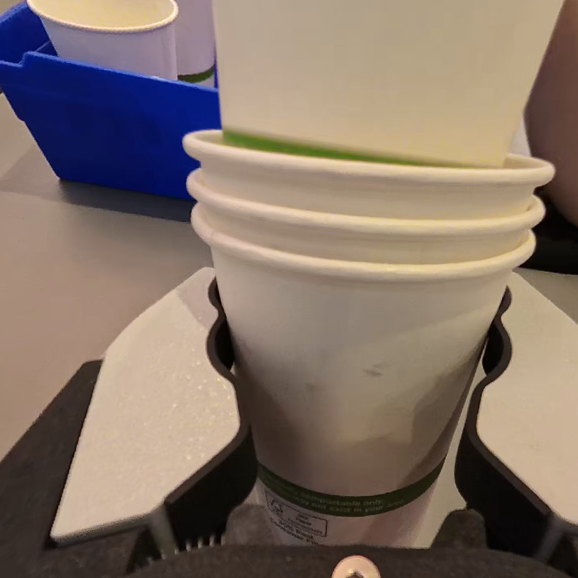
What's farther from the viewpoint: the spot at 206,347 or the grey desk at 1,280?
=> the grey desk at 1,280
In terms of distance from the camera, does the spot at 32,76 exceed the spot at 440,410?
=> yes
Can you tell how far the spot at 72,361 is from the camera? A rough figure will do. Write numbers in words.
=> two hundred sixty-one millimetres
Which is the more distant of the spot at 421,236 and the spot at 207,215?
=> the spot at 207,215
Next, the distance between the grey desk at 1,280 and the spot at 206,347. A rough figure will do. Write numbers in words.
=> two hundred fifty-five millimetres
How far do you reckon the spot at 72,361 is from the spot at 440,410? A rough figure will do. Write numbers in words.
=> two hundred twenty-seven millimetres
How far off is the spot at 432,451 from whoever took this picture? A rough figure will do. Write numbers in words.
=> one hundred four millimetres
